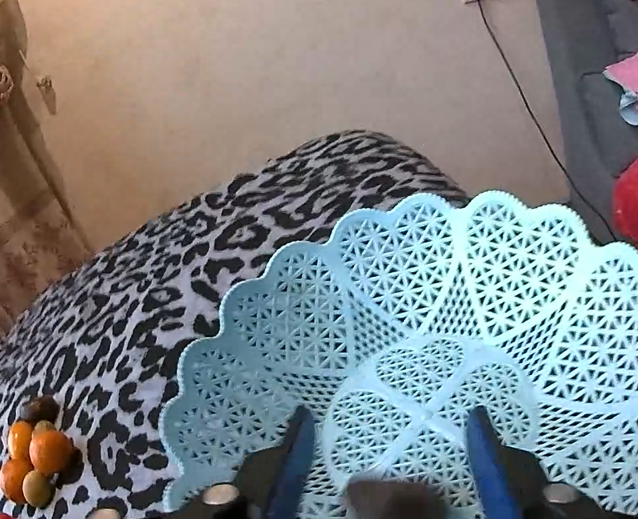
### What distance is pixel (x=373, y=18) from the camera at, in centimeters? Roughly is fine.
105 cm

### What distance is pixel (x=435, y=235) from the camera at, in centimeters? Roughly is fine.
22 cm

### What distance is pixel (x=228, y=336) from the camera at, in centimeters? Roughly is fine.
21 cm

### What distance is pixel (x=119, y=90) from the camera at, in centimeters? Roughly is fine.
112 cm

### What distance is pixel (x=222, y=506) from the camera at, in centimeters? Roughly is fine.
7 cm

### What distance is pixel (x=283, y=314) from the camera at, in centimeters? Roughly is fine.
23 cm

